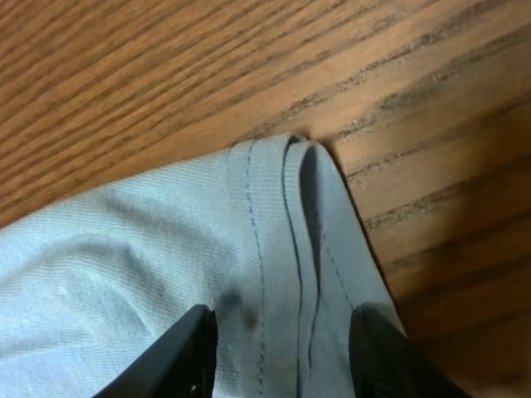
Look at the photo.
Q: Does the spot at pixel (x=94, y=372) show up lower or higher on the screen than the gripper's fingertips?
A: lower
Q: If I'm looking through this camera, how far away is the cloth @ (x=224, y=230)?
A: 106 mm
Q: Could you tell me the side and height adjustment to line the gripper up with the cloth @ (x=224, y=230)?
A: left 15 mm and up 14 mm
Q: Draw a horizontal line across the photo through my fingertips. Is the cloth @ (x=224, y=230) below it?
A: no
